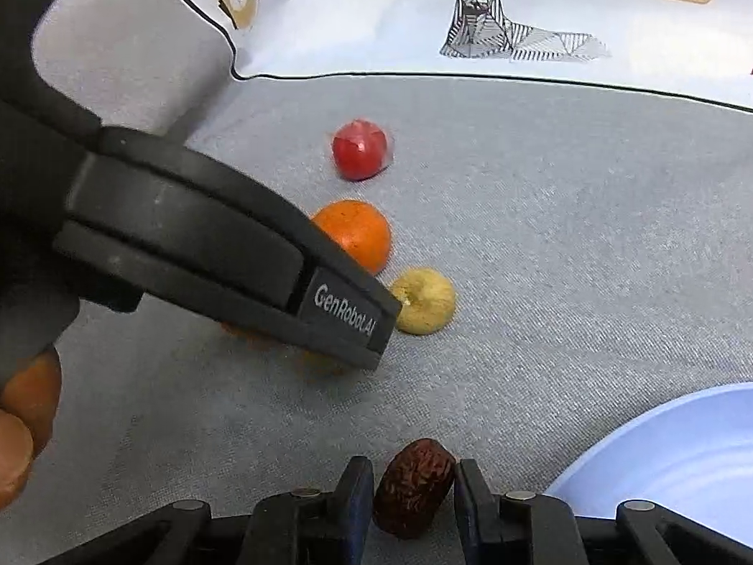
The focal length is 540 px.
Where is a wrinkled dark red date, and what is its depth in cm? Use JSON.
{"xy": [414, 497], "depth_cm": 14.1}
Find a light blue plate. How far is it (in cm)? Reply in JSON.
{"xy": [741, 475], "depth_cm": 15.7}
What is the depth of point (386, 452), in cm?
19.2
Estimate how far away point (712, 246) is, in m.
0.22
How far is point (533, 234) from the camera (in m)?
0.24
